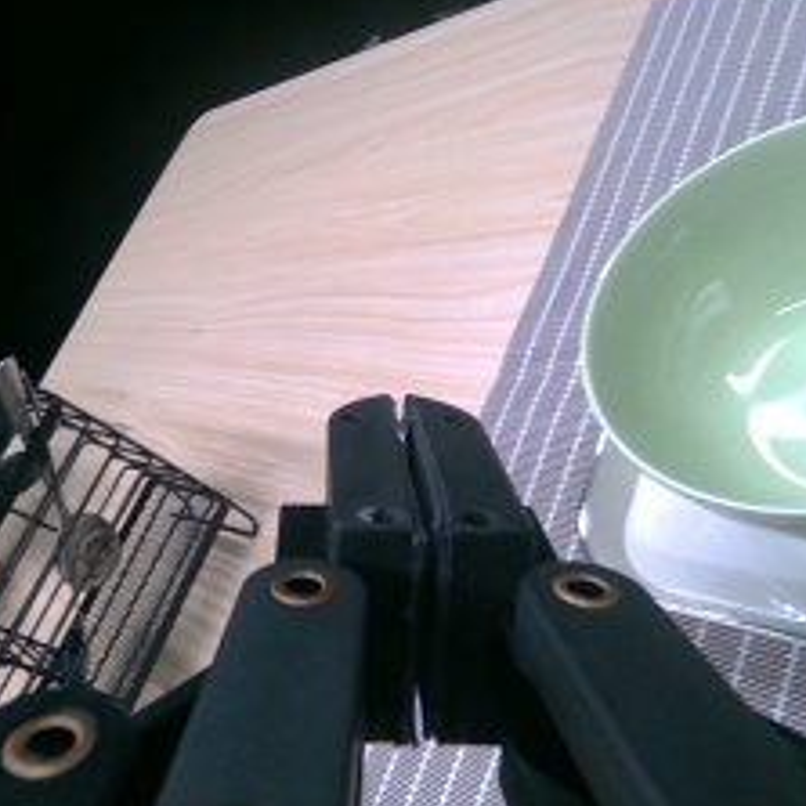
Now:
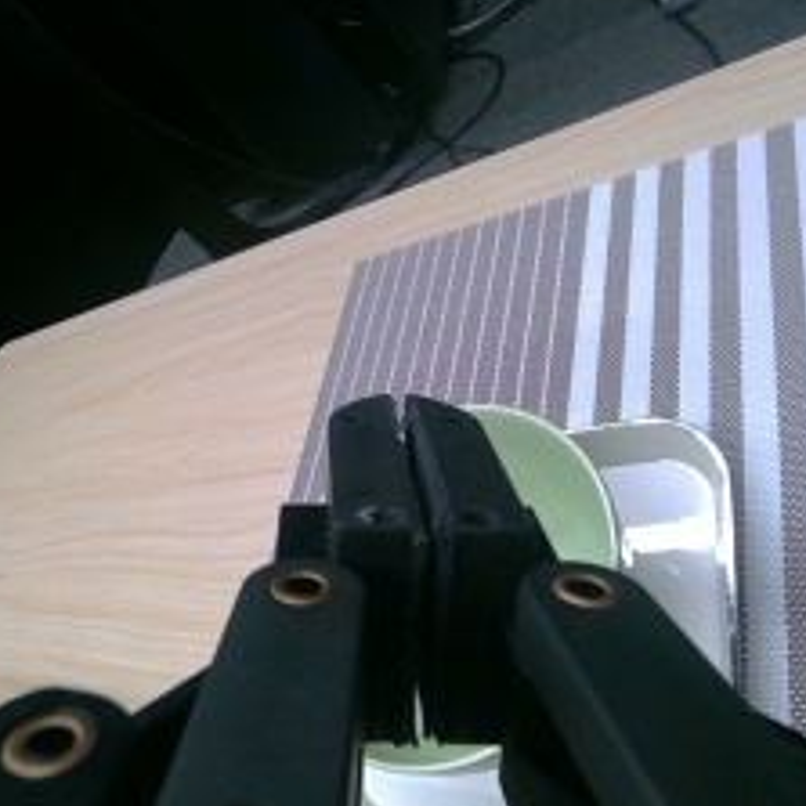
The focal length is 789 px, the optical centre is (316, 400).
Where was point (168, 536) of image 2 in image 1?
[389, 297]
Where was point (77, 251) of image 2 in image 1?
[269, 47]
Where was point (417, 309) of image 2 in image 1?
[741, 46]
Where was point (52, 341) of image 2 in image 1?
[259, 107]
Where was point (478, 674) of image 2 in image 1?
on the gripper
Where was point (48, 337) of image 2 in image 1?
[255, 103]
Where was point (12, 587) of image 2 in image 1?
[211, 342]
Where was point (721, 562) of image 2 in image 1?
out of view
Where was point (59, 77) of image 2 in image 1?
out of view
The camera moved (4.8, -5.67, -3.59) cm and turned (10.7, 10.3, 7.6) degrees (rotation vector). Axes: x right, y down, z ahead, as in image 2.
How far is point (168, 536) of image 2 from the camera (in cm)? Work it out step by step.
In image 1: (389, 297)
Lens distortion: small
Without the rotation = (389, 297) rotated by (-10.7, -10.3, -7.6) degrees = (242, 446)
Shift in y = 446 - 536 = -90 px
Pixels from centre = 446 - 400 = 46 px
Depth = (focal length * move down - pixels from centre * move ahead) / shift = (789 * (-5.67) - 46 * (-3.59)) / (-90) = (-4473.63 - (-165.14)) / (-90) = -4308.49 / (-90) = 47.9 cm
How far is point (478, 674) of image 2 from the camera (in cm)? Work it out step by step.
In image 1: it moves with the camera, so can't triangulate
Depth: about 7.9 cm
